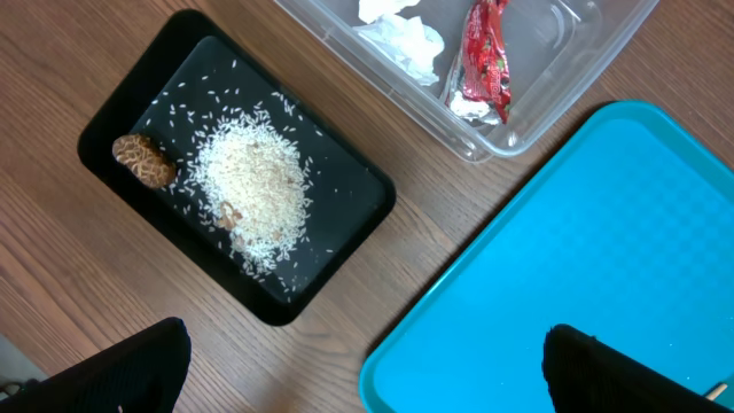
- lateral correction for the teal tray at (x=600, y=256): Right
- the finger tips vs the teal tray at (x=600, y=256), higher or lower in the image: Lower
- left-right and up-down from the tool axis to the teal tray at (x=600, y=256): Right 23.6 cm / down 13.8 cm
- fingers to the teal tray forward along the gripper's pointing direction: 24.6 cm
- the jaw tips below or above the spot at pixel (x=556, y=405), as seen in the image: Above
